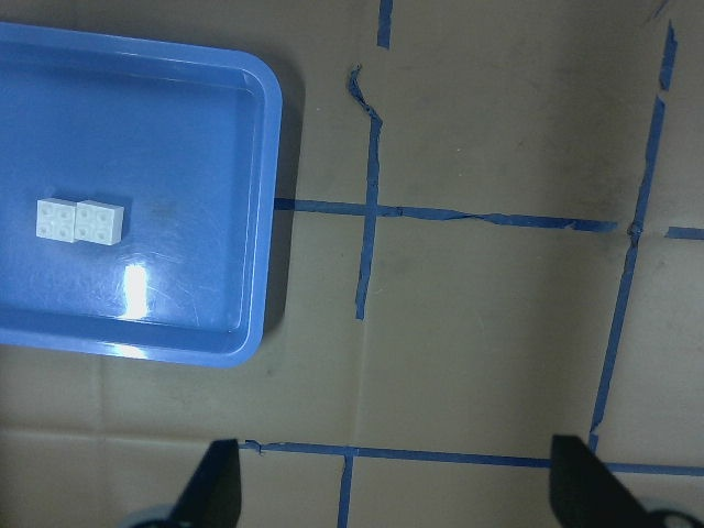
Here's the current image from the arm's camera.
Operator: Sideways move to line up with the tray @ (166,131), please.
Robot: About 17.3 cm left, I think.
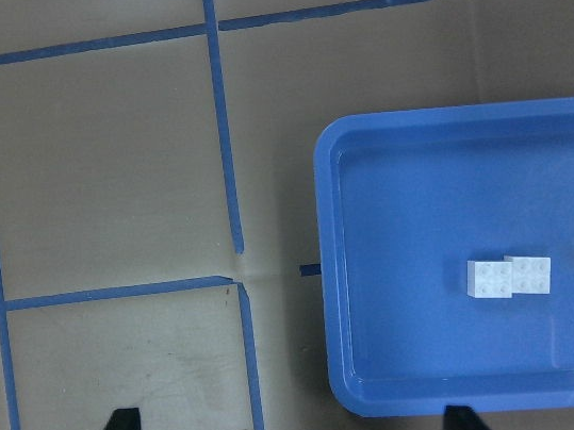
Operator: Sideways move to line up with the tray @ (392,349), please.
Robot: About 11.5 cm right, I think.
